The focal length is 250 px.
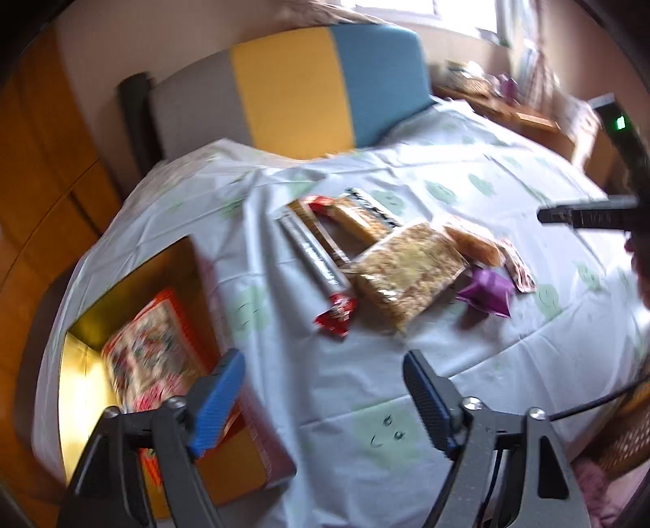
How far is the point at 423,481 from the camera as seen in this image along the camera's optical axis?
0.126 m

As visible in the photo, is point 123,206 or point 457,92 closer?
point 123,206

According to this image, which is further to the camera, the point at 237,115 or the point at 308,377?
the point at 237,115

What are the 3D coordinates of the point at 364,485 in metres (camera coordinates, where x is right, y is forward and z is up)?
(0.029, 0.133, -0.144)

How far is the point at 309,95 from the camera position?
0.706 meters

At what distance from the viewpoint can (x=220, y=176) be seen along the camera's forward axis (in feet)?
1.525

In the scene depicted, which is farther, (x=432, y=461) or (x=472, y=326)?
(x=472, y=326)

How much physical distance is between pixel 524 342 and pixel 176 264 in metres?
0.391

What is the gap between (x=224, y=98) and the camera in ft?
2.187

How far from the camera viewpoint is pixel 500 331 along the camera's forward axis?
187 millimetres

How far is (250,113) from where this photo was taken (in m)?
0.723

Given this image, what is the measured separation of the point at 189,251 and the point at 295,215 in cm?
13.9

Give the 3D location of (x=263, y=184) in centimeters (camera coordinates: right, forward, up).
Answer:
(-9.3, 36.2, 15.6)

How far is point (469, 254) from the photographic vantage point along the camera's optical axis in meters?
0.221

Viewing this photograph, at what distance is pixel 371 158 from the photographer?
1.330ft

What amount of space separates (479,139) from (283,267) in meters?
0.733

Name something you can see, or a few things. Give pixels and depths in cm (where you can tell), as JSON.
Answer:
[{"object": "gold-lined box", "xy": [81, 366]}, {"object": "tablecloth", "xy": [467, 179], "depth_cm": 34.4}]

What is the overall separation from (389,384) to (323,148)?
0.895 meters
